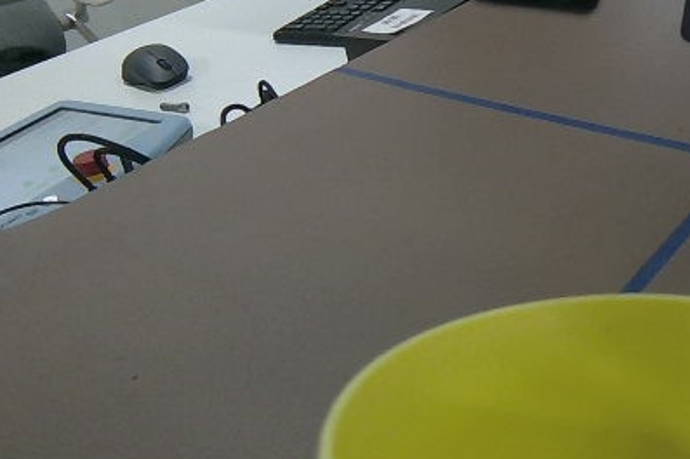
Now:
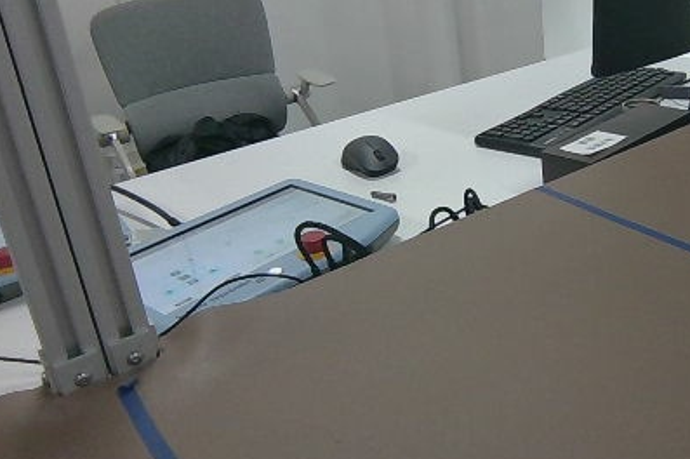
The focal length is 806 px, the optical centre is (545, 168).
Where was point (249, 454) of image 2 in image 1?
[16, 389]
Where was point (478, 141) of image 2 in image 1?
[278, 38]
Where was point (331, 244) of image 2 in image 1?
[106, 158]
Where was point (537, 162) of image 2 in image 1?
[342, 51]
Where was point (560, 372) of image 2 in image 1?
[368, 246]
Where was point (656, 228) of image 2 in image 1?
[463, 92]
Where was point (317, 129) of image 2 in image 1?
[89, 47]
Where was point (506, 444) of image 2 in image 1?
[313, 326]
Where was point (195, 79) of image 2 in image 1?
out of view
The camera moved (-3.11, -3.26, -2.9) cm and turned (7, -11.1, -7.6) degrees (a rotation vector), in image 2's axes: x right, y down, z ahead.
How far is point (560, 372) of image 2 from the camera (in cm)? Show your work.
In image 1: (368, 246)
Lens distortion: small
Without the rotation = (368, 246) rotated by (-7, 11.1, 7.6) degrees = (510, 330)
Shift in x = 510 − 560 = -50 px
Pixels from centre = 510 − 545 = -35 px
Depth = (focal length × move right − pixels from centre × move ahead) ÷ shift = (806 × (-3.11) − (-35) × (-2.9)) ÷ (-50) = (-2506.66 − 101.5) ÷ (-50) = -2608.16 ÷ (-50) = 52.2 cm
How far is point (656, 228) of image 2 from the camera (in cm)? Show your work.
In image 1: (463, 92)
Lens distortion: small
Without the rotation = (463, 92) rotated by (-7, 11.1, 7.6) degrees = (624, 191)
Shift in y = 191 − 228 = -37 px
Pixels from centre = 191 − 168 = 23 px
Depth = (focal length × move down − pixels from centre × move ahead) ÷ shift = (806 × (-3.26) − 23 × (-2.9)) ÷ (-37) = (-2627.56 − (-66.7)) ÷ (-37) = -2560.86 ÷ (-37) = 69.2 cm
